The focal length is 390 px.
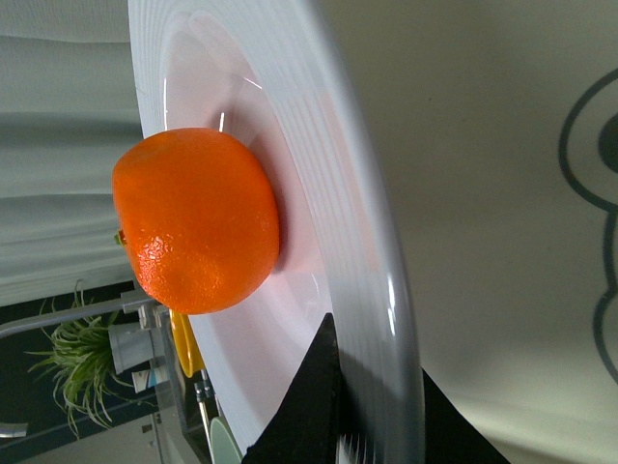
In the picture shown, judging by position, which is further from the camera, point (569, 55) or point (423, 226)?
point (423, 226)

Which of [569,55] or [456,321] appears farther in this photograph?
[456,321]

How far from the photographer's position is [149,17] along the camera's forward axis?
0.461ft

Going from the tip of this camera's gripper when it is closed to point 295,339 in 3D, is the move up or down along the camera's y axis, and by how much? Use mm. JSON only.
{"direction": "down", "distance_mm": 24}

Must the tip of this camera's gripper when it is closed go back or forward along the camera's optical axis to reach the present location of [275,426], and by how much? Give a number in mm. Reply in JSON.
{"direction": "back", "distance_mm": 38}

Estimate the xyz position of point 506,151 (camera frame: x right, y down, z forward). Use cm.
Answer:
(5.8, -2.5, 11.3)

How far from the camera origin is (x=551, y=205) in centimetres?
10.5

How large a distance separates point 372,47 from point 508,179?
78 mm

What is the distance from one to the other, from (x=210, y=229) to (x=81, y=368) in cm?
138.7

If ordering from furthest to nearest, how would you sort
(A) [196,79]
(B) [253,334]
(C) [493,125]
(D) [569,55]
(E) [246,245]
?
(B) [253,334]
(A) [196,79]
(E) [246,245]
(C) [493,125]
(D) [569,55]

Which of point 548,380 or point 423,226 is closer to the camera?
point 548,380

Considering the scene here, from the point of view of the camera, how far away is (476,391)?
5.47 inches

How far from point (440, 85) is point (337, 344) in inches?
3.76

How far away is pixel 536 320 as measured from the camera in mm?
114

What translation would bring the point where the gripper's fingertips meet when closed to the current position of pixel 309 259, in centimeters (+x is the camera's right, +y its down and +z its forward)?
(-0.8, -1.4, 4.6)

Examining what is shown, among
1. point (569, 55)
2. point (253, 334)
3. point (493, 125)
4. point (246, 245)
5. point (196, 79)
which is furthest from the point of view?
point (253, 334)

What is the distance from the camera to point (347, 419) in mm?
74

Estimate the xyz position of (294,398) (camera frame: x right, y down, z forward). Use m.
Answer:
(-0.003, 0.029, 0.068)

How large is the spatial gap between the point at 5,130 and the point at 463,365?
1.400 ft

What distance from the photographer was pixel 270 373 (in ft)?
0.588

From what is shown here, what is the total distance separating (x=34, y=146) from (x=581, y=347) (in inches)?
18.29

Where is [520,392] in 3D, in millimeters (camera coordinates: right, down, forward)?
(68, 51, 123)

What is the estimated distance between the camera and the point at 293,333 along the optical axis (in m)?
0.173

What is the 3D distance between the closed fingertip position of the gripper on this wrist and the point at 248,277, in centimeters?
5.5

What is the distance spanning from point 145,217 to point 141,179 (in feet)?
0.045

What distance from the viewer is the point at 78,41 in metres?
0.217

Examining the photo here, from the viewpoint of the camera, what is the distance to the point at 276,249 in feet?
0.499
